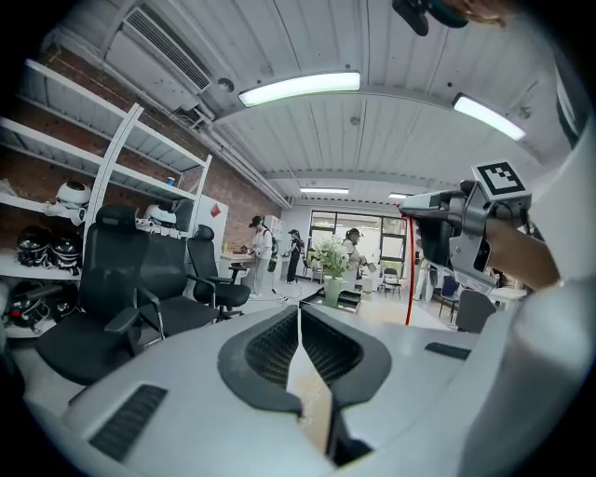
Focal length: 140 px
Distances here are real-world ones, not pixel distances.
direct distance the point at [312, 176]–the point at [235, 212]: 1.91 m
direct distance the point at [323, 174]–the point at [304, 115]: 1.49 m
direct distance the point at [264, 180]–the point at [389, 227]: 4.08 m
